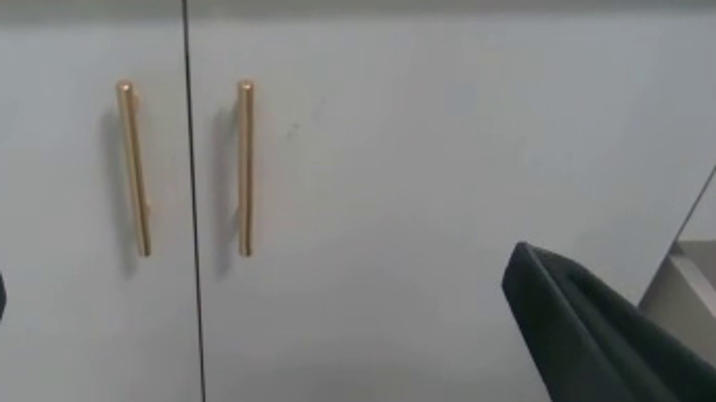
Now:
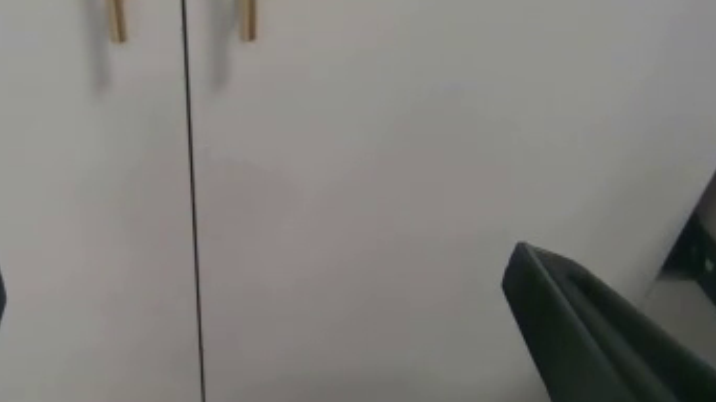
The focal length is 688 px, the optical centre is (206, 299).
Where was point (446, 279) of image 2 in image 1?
[412, 401]
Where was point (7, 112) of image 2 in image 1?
[51, 289]
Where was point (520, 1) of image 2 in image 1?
[462, 216]
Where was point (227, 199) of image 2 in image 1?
[228, 347]
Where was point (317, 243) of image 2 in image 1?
[303, 377]
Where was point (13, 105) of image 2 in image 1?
[56, 285]
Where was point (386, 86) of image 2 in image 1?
[357, 272]
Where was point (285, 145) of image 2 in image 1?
[276, 311]
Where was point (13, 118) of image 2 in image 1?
[56, 293]
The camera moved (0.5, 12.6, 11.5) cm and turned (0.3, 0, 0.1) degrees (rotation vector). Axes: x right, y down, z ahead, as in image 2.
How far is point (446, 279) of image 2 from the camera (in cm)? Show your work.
Match in image 1: (412, 401)
Lens distortion: small
Without the rotation = (412, 401) rotated by (-0.3, 0, -0.1) degrees = (412, 404)
Shift in y = 404 - 279 = 125 px
Pixels from centre = 404 - 299 = 105 px
Depth = (focal length * move down - pixels from centre * move ahead) / shift = (688 * 12.6 - 105 * 11.5) / 125 = (8668.8 - 1207.5) / 125 = 7461.3 / 125 = 59.7 cm
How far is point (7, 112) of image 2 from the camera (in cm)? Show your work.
Match in image 1: (51, 289)
Lens distortion: small
Without the rotation = (51, 289) rotated by (-0.3, 0, -0.1) degrees = (51, 293)
Shift in y = 293 - 112 = 181 px
Pixels from centre = 293 - 299 = -6 px
Depth = (focal length * move down - pixels from centre * move ahead) / shift = (688 * 12.6 - (-6) * 11.5) / 181 = (8668.8 - (-69)) / 181 = 8737.8 / 181 = 48.3 cm
